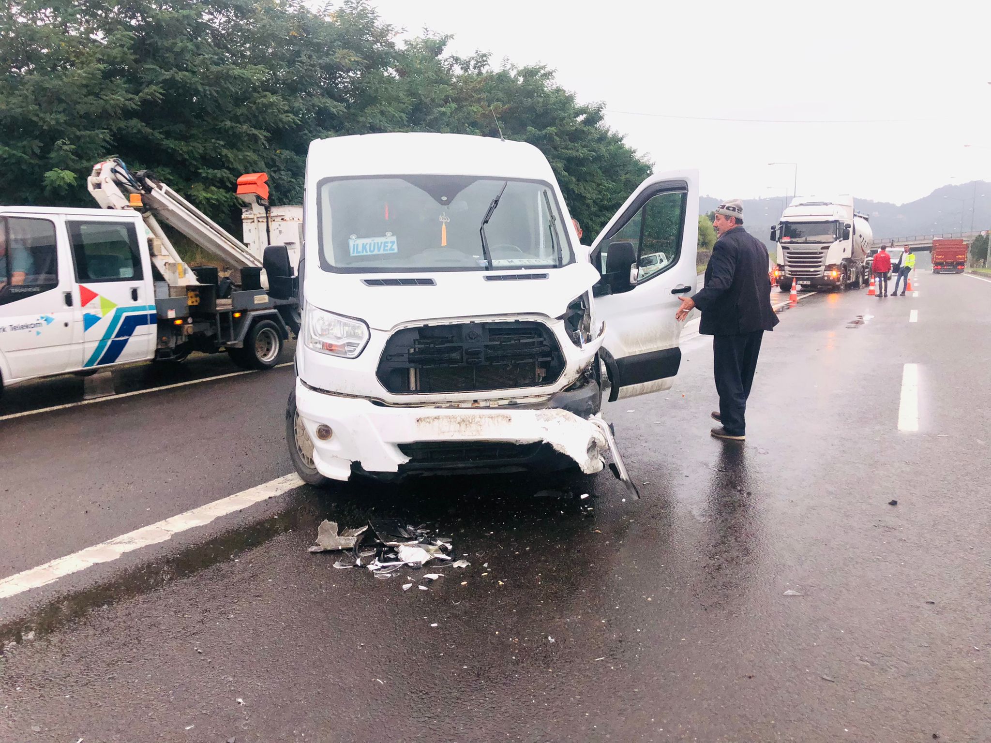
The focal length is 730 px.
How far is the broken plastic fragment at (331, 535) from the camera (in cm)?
432.0
